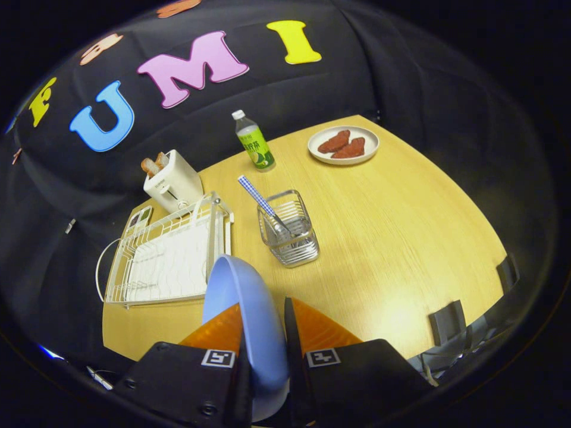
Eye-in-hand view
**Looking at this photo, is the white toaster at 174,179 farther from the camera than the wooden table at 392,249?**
yes

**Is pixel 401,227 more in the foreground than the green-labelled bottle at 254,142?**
yes

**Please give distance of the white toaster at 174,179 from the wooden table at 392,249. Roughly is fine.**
21 inches

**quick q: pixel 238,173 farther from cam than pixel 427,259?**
yes

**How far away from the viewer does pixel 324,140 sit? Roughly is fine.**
21 inches

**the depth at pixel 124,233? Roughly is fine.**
24 inches

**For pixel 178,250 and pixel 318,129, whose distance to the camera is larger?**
pixel 318,129

